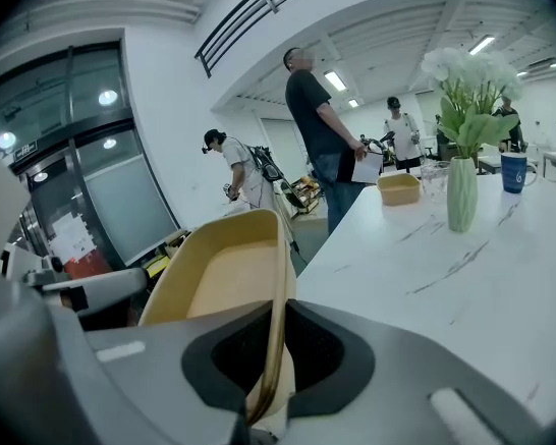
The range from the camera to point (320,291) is 0.22m.
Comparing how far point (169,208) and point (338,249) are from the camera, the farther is point (169,208).
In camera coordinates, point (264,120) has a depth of 3.45m.
